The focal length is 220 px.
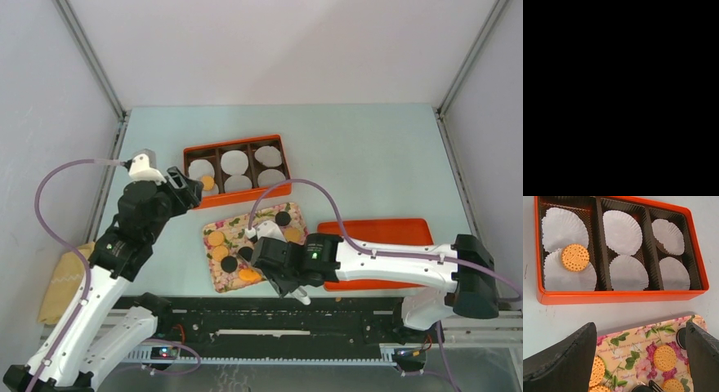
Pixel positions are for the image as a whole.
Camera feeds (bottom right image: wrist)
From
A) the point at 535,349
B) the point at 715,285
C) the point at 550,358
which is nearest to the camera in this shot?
the point at 550,358

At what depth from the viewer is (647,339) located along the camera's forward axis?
1.350 feet

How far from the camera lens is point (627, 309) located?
421 mm

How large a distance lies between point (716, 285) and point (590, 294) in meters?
0.34

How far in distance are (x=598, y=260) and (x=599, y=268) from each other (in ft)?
0.05

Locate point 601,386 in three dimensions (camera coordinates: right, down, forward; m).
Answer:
(-0.030, 0.146, 0.346)

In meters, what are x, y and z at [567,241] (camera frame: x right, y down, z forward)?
(-0.094, -0.092, 0.404)

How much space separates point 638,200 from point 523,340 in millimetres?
333

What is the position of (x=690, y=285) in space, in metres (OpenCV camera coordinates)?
(0.153, -0.020, 0.477)

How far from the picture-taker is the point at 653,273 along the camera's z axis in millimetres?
428

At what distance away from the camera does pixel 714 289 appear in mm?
522

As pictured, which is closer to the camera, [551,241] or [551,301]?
[551,301]

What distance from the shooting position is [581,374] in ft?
0.37

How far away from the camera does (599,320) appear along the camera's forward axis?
0.39 m

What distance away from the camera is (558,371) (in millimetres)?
84

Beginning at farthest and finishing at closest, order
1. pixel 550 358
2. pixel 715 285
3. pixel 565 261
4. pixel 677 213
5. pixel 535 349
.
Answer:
1. pixel 715 285
2. pixel 677 213
3. pixel 565 261
4. pixel 535 349
5. pixel 550 358

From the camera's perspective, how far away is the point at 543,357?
91 mm

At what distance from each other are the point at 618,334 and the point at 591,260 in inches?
5.67

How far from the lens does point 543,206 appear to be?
41.4cm

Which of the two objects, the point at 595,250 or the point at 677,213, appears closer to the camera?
the point at 595,250

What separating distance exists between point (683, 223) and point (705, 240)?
10.6 centimetres

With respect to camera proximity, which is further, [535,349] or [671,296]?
[671,296]

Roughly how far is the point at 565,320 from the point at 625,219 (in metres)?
0.24
